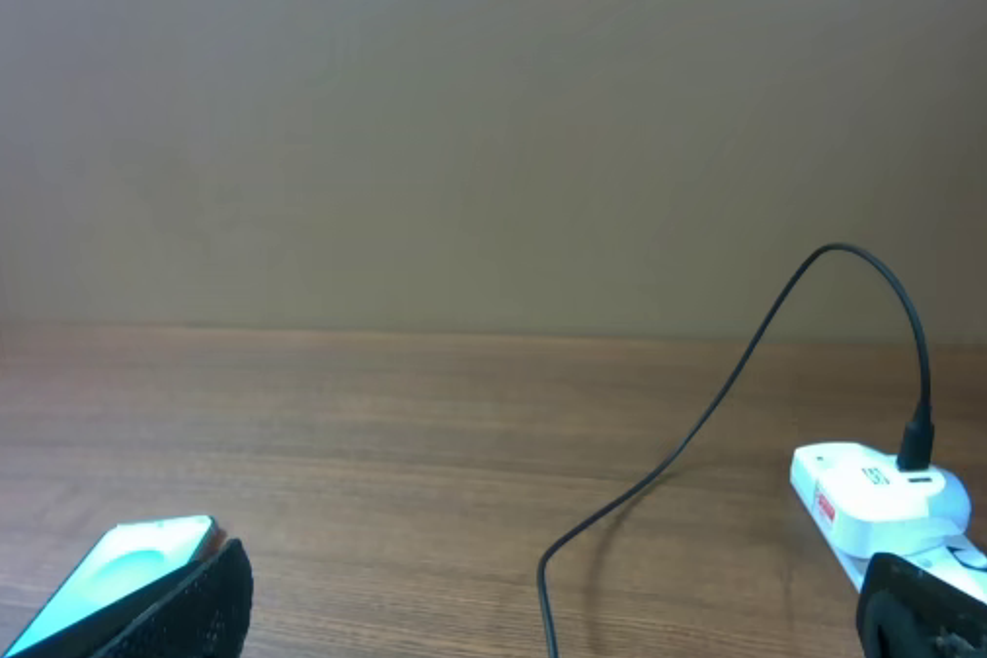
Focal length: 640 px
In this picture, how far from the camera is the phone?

369 millimeters

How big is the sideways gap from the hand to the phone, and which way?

245 millimeters left

